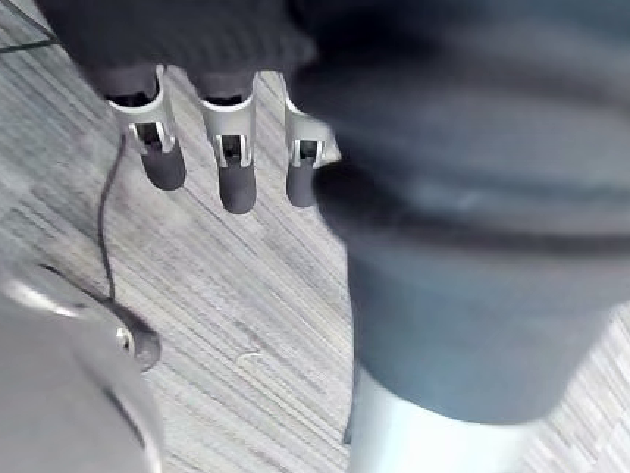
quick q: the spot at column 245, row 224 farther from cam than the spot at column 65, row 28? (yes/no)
Yes.

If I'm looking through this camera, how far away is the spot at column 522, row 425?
Somewhere near 7.7 cm.

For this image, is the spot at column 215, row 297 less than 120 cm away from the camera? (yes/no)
Yes.

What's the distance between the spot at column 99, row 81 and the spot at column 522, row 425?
Somewhere around 11.5 cm.

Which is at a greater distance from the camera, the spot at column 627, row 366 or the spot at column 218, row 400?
The spot at column 627, row 366.

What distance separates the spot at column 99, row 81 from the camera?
It's about 10.6 cm away.

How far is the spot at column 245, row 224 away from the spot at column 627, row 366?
Best guess: 108.5 cm.

